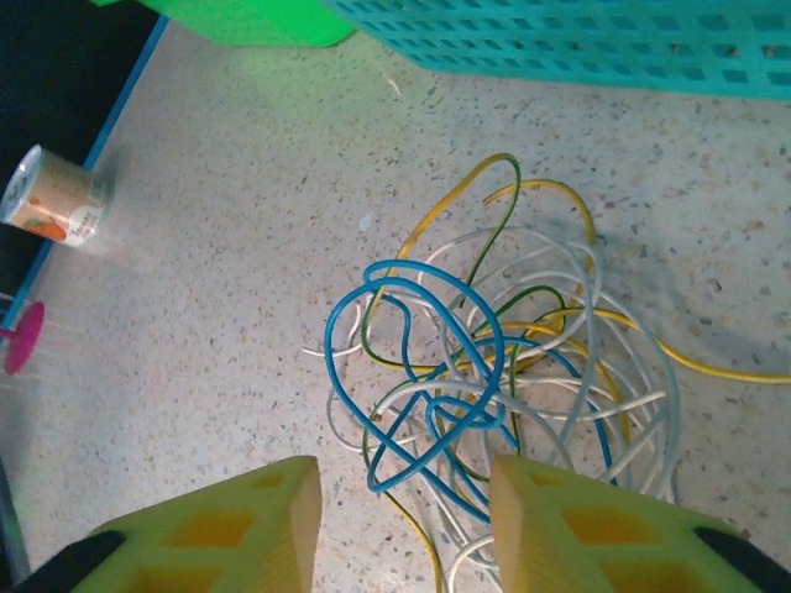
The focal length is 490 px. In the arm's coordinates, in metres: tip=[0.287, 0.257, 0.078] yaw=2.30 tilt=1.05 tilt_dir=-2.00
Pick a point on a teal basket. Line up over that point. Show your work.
Teal basket: at (685, 46)
Spot straight below the gripper: (535, 500)
Gap right in the image: about 0.068 m
Gap up in the image: about 0.105 m
Image right, in the arm's axes = (cos(yaw), sin(yaw)) = (cos(2.30), sin(2.30)) = (-0.666, 0.746)
Image up, in the arm's axes = (-sin(yaw), cos(yaw)) = (-0.746, -0.666)
Move = gap right * image right + gap up * image up = 0.068 * (-0.666, 0.746) + 0.105 * (-0.746, -0.666) = (-0.124, -0.019) m
Target = tip + move = (0.287, 0.257) + (-0.124, -0.019) = (0.163, 0.238) m
Length of the move = sqrt((-0.124)^2 + (-0.019)^2) = 0.125 m
Already lined up (within 0.02 m)? 0.125 >= 0.02, so no
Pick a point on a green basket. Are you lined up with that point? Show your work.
Green basket: at (224, 21)
Spot straight below the gripper: (535, 500)
Gap right in the image: about -0.151 m
Gap up in the image: about 0.290 m
Image right, in the arm's axes = (cos(yaw), sin(yaw)) = (cos(2.30), sin(2.30)) = (-0.666, 0.746)
Image up, in the arm's axes = (-sin(yaw), cos(yaw)) = (-0.746, -0.666)
Move = gap right * image right + gap up * image up = -0.151 * (-0.666, 0.746) + 0.290 * (-0.746, -0.666) = (-0.116, -0.306) m
Target = tip + move = (0.287, 0.257) + (-0.116, -0.306) = (0.171, -0.049) m
Length of the move = sqrt((-0.116)^2 + (-0.306)^2) = 0.327 m
Lined up (within 0.02 m)? 0.327 >= 0.02, so no
